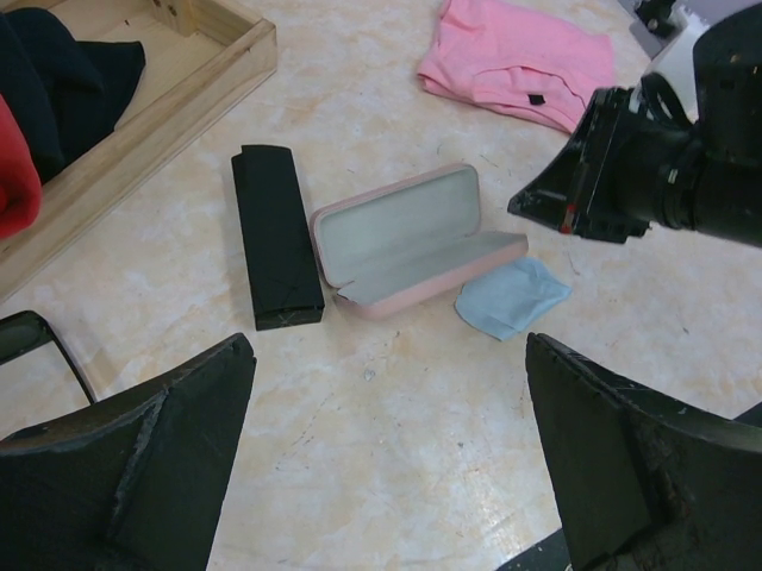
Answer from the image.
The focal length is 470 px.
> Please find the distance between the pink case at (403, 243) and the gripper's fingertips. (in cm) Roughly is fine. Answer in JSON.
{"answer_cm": 27}
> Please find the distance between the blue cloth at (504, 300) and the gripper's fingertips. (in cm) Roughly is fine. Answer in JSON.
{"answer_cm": 29}
